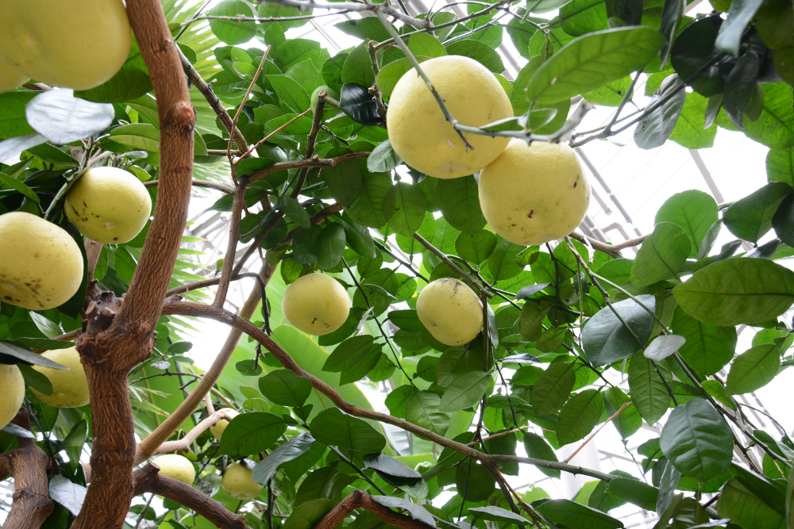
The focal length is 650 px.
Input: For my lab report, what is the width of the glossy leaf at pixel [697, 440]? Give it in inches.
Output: 3.2 inches
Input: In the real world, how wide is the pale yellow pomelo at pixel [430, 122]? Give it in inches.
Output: 5.4 inches
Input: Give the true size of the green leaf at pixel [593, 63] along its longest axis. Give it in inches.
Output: 5.3 inches
